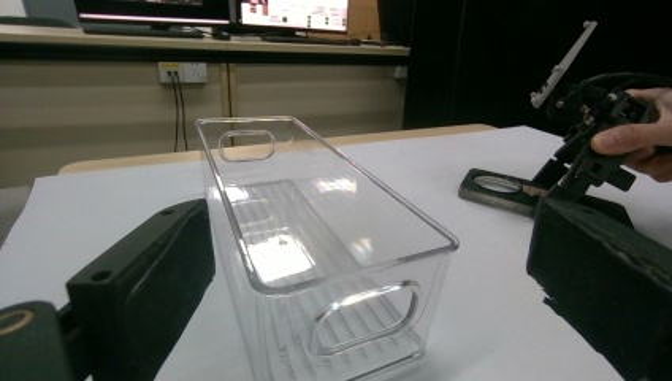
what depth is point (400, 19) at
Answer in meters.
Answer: 2.189 meters.
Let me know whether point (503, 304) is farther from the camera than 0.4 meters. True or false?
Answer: False.
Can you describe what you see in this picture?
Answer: I see a clear plastic bin with handle holes on a white-covered table between my dark gripper fingers, with a hand holding a black device on the right and monitors on a desk in the background.
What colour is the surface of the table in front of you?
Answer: The table's surface is white.
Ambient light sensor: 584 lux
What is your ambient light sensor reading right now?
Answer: My ambient light sensor reads 584 lux.
